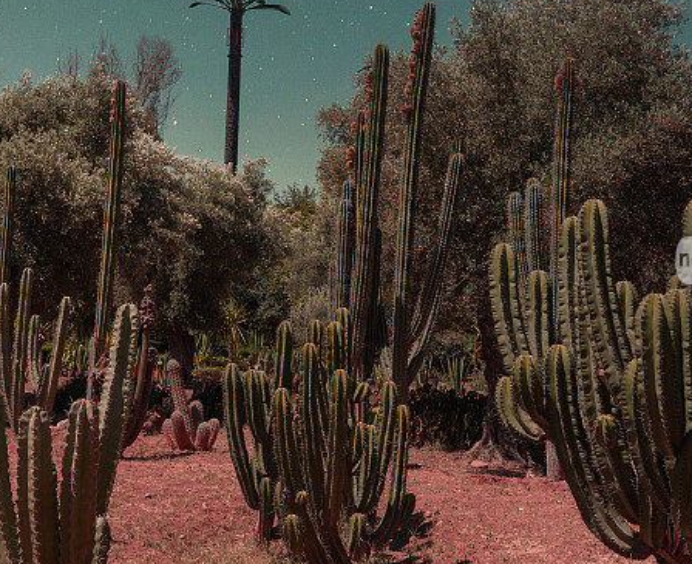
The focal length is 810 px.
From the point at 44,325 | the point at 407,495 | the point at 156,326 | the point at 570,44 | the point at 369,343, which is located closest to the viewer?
the point at 407,495

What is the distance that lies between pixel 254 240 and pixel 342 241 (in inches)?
394

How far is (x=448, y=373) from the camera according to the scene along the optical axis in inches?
841

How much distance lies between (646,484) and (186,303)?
49.6 ft

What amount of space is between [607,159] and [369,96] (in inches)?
160

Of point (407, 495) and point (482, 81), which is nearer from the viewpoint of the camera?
point (407, 495)

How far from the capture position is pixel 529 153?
12232 millimetres

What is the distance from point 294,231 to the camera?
23.1 metres

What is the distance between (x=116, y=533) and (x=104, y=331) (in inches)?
141

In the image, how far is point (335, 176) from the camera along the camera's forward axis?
17936 millimetres

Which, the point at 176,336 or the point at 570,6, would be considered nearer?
the point at 570,6

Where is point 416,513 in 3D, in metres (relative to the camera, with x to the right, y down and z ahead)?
(0.80, 2.59, 9.06)

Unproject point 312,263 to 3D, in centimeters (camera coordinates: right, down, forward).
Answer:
(-81, -47, 2025)

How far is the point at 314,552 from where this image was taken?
21.7ft

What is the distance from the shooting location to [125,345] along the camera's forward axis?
5.55 m

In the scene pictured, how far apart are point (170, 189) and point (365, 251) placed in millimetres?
8862

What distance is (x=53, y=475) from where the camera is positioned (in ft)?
15.8

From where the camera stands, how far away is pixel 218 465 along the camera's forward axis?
11.2 meters

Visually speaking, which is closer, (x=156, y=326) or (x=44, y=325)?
(x=44, y=325)

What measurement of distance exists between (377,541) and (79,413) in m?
3.55

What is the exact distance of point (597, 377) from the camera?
4089mm

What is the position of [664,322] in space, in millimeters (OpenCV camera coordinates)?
(1450, 182, 3576)

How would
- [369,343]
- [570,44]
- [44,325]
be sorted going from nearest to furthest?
[369,343] < [570,44] < [44,325]
